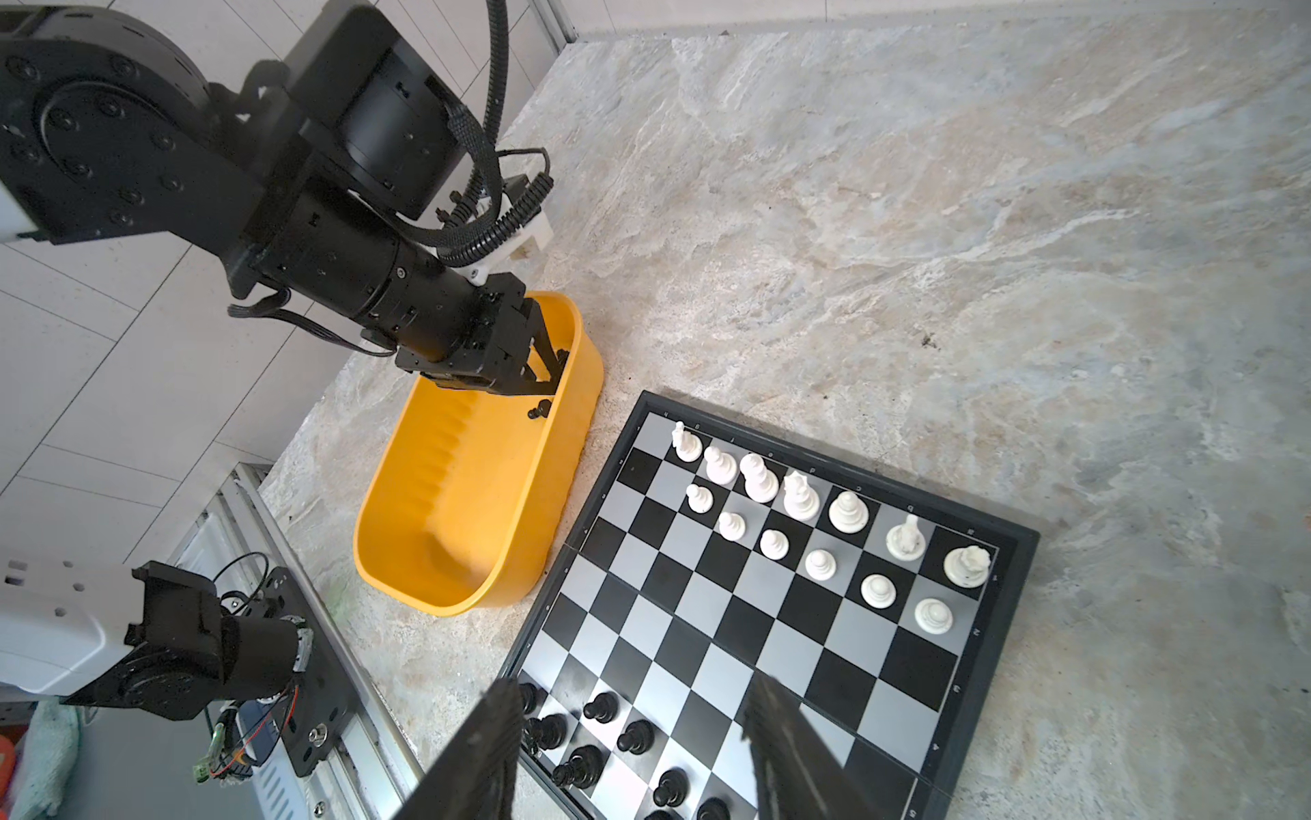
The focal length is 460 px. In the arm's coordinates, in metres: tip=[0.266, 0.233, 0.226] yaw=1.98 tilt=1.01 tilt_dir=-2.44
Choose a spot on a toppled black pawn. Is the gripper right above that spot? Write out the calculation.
Toppled black pawn: at (580, 770)
Where the gripper would land: (779, 698)
Gap right in the image ≈ -0.116 m
Gap up in the image ≈ -0.035 m
Image right, in the arm's axes = (cos(yaw), sin(yaw)) = (cos(1.98), sin(1.98)) = (-0.398, 0.917)
Image up, in the arm's axes = (-sin(yaw), cos(yaw)) = (-0.917, -0.398)
Move = gap right × image right + gap up × image up = -0.116 × (-0.398, 0.917) + (-0.035) × (-0.917, -0.398) = (0.078, -0.092) m
New position = tip + move = (0.266, 0.233) + (0.078, -0.092) = (0.344, 0.141) m
Length of the move = √(0.078² + (-0.092)²) = 0.121 m
Lined up (within 0.02 m)? 0.121 ≥ 0.02, so no
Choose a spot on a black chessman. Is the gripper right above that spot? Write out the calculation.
Black chessman: at (635, 741)
Where the gripper would land: (779, 698)
Gap right in the image ≈ -0.080 m
Gap up in the image ≈ -0.020 m
Image right, in the arm's axes = (cos(yaw), sin(yaw)) = (cos(1.98), sin(1.98)) = (-0.398, 0.917)
Image up, in the arm's axes = (-sin(yaw), cos(yaw)) = (-0.917, -0.398)
Move = gap right × image right + gap up × image up = -0.080 × (-0.398, 0.917) + (-0.020) × (-0.917, -0.398) = (0.050, -0.065) m
New position = tip + move = (0.266, 0.233) + (0.050, -0.065) = (0.316, 0.168) m
Length of the move = √(0.050² + (-0.065)²) = 0.082 m
Lined up (within 0.02 m)? 0.082 ≥ 0.02, so no
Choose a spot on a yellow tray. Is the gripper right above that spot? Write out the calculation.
Yellow tray: at (466, 497)
Where the gripper would land: (779, 698)
Gap right in the image ≈ -0.257 m
Gap up in the image ≈ 0.155 m
Image right, in the arm's axes = (cos(yaw), sin(yaw)) = (cos(1.98), sin(1.98)) = (-0.398, 0.917)
Image up, in the arm's axes = (-sin(yaw), cos(yaw)) = (-0.917, -0.398)
Move = gap right × image right + gap up × image up = -0.257 × (-0.398, 0.917) + 0.155 × (-0.917, -0.398) = (-0.040, -0.297) m
New position = tip + move = (0.266, 0.233) + (-0.040, -0.297) = (0.226, -0.064) m
Length of the move = √((-0.040)² + (-0.297)²) = 0.300 m
Lined up (within 0.02 m)? 0.300 ≥ 0.02, so no
